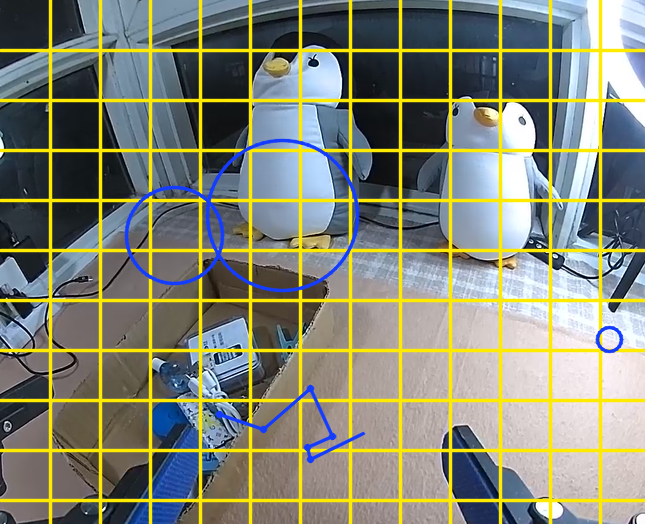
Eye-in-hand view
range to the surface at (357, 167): 48.4 centimetres
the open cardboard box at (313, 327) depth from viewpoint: 31.7 centimetres
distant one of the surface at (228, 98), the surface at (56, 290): the surface at (228, 98)
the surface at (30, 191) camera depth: 51.3 centimetres
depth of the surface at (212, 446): 26.5 centimetres
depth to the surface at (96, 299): 49.8 centimetres
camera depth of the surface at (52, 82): 49.6 centimetres
